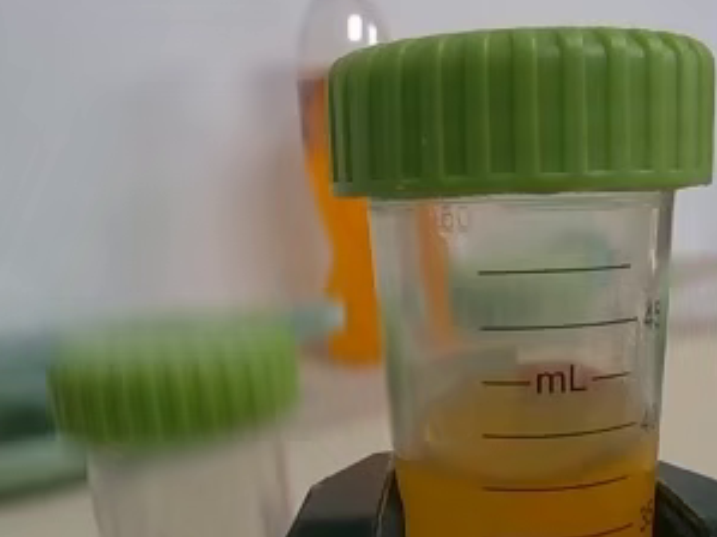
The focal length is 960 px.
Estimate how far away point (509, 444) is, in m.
0.08
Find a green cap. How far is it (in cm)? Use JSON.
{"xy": [521, 109], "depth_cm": 7.4}
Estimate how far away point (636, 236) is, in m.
0.08
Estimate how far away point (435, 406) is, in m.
0.09
